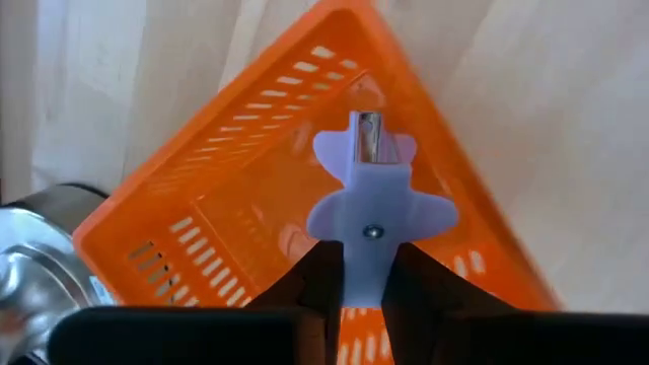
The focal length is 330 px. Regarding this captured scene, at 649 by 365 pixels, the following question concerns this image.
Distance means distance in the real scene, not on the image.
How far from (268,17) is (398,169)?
0.341ft

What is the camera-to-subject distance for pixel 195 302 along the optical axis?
16.5cm

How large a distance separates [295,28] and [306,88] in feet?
0.13

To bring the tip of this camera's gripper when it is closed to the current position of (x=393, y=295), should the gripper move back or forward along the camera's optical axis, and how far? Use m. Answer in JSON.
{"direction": "back", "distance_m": 0.027}

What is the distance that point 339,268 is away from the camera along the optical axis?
0.08m

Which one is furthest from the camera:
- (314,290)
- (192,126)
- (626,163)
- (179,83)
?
(179,83)

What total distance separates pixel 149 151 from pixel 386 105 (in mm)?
136

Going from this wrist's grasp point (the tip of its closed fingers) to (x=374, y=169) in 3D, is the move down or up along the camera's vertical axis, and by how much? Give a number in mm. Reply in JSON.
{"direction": "up", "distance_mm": 23}

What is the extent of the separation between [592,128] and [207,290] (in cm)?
18.7

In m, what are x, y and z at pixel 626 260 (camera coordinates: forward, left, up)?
(0.132, -0.122, -0.030)

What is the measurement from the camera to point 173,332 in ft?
0.12

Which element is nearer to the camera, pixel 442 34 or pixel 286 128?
pixel 442 34

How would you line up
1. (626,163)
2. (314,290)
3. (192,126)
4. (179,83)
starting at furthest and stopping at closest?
(179,83) > (626,163) > (192,126) > (314,290)

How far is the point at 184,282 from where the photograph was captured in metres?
0.16

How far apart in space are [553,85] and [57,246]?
0.25 metres

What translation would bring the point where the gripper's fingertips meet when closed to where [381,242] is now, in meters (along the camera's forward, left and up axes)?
(-0.021, -0.004, 0.004)

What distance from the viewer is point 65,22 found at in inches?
6.93

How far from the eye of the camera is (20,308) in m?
0.17

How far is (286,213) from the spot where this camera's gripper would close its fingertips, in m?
0.07

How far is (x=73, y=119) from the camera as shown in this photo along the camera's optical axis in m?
0.20

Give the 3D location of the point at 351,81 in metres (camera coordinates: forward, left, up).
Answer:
(0.135, -0.010, 0.043)

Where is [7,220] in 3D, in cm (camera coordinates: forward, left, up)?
(18.6, 18.3, -2.0)

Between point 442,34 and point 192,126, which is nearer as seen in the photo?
point 192,126

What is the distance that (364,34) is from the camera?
0.08 m

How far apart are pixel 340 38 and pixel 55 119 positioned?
20.2cm

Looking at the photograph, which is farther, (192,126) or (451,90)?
(451,90)

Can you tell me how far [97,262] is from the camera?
0.452ft
